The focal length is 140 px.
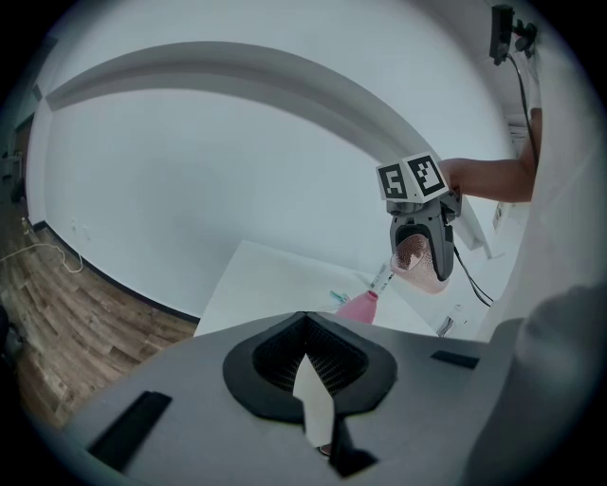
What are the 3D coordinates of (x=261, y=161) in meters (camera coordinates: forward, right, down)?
(0.529, -0.179, -0.336)

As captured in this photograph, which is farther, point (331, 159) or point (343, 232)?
point (343, 232)

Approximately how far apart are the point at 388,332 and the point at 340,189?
0.640 m

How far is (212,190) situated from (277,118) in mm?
408

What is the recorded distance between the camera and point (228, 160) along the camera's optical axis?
0.503 meters

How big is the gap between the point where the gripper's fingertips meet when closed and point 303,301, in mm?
287

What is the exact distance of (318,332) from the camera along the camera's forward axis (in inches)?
3.44

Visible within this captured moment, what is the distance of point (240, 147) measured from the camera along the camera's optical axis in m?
0.493

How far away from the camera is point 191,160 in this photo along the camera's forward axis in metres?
0.468

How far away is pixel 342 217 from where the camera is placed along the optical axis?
0.669 metres

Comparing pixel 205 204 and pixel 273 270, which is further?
pixel 205 204

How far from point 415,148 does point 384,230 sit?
46.6cm

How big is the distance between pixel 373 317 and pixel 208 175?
741mm

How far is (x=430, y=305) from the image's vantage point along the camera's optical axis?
978 millimetres

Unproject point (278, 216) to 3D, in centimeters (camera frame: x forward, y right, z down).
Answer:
(61.8, -11.7, -11.7)

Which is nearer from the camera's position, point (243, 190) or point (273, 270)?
point (273, 270)

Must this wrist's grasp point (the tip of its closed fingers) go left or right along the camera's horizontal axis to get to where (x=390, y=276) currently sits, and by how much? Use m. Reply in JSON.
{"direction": "right", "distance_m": 0.365}

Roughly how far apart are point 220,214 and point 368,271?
84.3cm

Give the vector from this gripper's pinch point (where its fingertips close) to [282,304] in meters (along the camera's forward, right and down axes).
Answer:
(0.228, -0.065, 0.099)

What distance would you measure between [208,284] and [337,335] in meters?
0.823

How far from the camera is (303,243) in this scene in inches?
26.76

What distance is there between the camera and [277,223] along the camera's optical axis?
627 millimetres

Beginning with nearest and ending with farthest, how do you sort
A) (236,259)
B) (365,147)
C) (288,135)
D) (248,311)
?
(248,311) → (236,259) → (288,135) → (365,147)

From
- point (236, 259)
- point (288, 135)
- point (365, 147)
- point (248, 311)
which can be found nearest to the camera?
point (248, 311)

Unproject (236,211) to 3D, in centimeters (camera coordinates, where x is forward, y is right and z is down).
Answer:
(57.9, -29.7, -14.0)

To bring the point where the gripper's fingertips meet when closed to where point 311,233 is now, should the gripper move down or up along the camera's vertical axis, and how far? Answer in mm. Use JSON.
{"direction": "up", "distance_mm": 102}

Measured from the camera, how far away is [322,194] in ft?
2.019
